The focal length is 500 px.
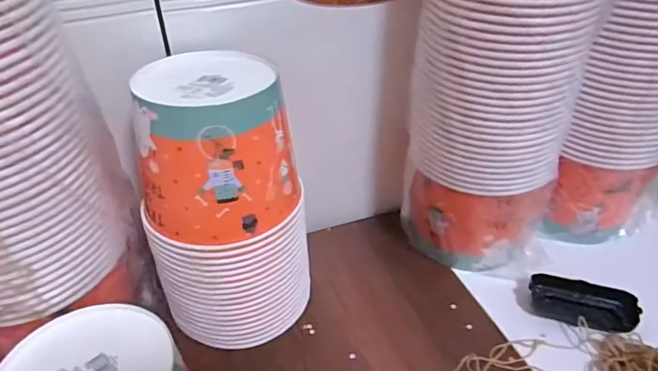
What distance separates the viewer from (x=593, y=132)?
1.785ft

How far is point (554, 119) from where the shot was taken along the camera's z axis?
488mm

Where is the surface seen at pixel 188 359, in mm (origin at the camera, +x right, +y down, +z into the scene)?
(-144, 178, 516)

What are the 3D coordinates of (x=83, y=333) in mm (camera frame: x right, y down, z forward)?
(-195, 118, 401)

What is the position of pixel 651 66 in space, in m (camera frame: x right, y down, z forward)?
(0.315, -0.116, 0.492)

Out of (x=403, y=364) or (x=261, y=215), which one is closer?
(x=261, y=215)

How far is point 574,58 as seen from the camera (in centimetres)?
45.1

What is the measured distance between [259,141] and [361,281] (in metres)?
0.252

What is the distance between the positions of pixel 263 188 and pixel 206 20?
494 mm

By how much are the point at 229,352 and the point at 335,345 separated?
0.370ft

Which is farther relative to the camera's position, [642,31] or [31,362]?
[642,31]

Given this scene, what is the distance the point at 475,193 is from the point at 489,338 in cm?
15.7

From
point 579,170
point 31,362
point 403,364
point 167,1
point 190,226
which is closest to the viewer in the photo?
point 31,362

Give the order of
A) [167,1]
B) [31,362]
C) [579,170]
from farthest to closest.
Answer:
[167,1] → [579,170] → [31,362]

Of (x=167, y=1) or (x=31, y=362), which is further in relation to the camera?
(x=167, y=1)

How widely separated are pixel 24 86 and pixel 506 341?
0.503 m

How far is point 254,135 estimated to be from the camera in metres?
0.430

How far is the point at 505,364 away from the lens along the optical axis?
51.9cm

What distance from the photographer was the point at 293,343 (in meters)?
0.544

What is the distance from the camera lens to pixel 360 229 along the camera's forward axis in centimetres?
69.4

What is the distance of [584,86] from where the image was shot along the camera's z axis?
1.700ft

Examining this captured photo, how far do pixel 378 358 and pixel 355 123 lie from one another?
47.5cm

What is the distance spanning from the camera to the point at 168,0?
799mm
